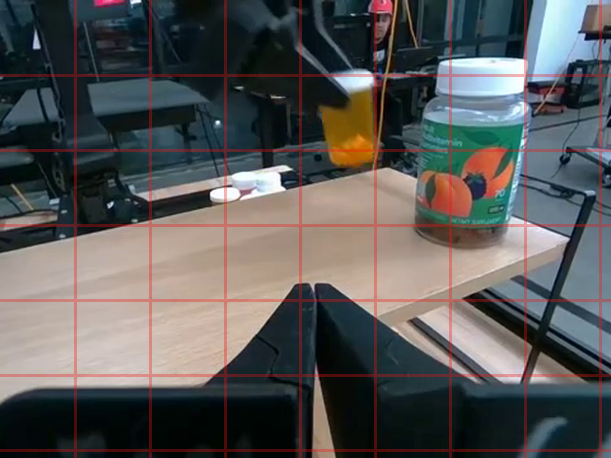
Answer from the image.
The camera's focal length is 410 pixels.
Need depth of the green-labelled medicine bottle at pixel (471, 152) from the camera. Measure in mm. 261 mm.
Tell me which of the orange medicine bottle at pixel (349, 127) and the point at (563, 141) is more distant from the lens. The point at (563, 141).
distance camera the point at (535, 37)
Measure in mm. 4365 mm.
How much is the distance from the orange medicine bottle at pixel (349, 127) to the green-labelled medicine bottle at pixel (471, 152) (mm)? 107 mm.
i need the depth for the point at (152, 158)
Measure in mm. 3371 mm.
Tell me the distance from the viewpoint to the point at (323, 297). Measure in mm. 96 mm.
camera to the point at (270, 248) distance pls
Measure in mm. 307 mm.
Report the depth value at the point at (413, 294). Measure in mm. 245 mm.
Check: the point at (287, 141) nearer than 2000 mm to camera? No.
